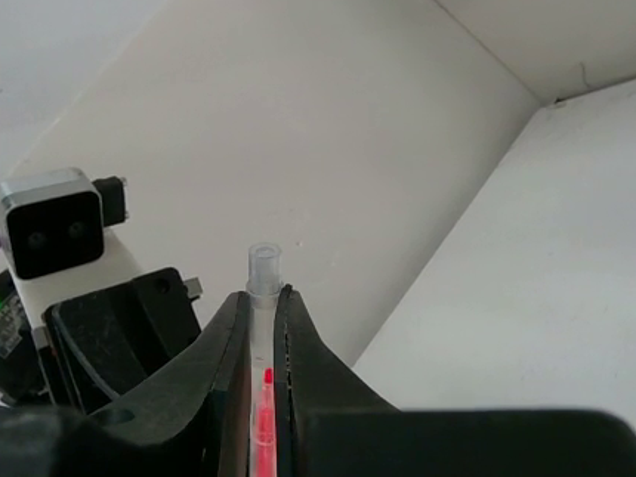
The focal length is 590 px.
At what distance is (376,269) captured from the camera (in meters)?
0.91

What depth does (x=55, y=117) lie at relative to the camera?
78.5 centimetres

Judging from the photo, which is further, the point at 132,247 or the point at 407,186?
the point at 407,186

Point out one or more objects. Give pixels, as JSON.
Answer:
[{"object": "clear pen cap", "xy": [261, 265]}]

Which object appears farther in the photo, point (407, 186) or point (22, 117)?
point (407, 186)

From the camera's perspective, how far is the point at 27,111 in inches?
30.51

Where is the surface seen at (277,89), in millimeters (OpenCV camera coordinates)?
(-62, -225, 876)

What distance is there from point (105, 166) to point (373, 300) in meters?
0.44

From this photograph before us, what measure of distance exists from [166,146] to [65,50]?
0.19 meters

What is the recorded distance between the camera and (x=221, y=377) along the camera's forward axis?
0.09m

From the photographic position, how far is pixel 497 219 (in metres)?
0.82

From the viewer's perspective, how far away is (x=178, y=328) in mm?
248

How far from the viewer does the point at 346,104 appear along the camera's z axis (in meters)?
0.91

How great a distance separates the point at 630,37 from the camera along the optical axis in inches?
30.61

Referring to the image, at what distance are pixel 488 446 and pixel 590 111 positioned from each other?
892 millimetres

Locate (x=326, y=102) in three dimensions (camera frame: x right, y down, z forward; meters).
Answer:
(0.012, -0.209, 0.898)

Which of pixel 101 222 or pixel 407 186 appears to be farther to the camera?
pixel 407 186

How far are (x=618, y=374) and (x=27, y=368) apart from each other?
446mm
